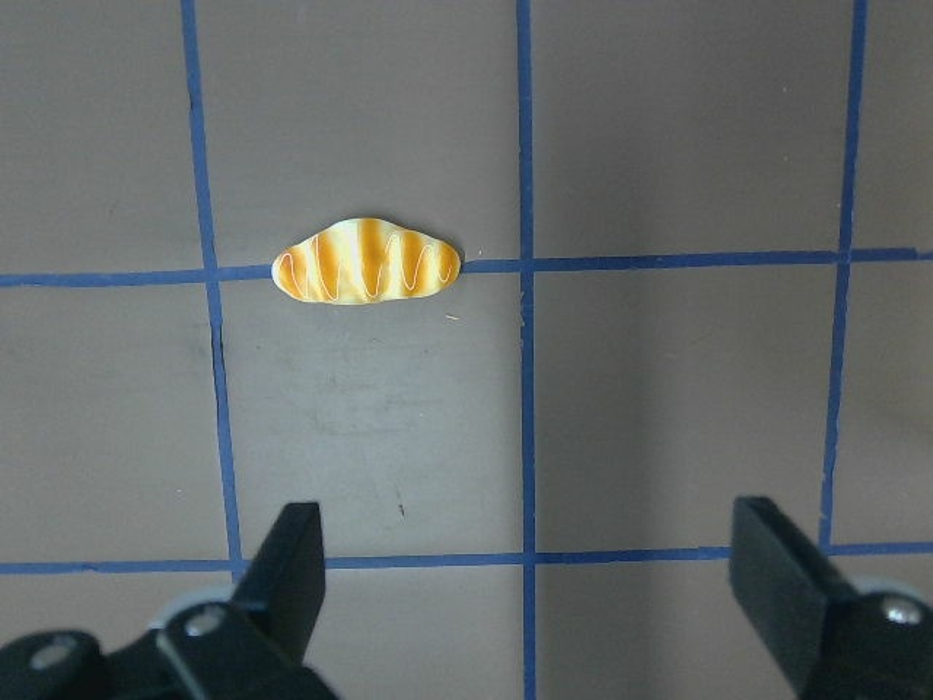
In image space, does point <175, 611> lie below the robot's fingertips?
Yes.

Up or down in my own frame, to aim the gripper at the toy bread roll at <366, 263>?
In the tool frame, pointing straight at the toy bread roll at <366, 263> requires the gripper to move up.

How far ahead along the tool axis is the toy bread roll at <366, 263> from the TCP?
Along the tool axis, the toy bread roll at <366, 263> sits beyond the tool tip by 33.9cm.

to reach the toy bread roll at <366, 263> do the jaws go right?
no

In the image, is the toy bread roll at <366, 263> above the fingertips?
Yes.

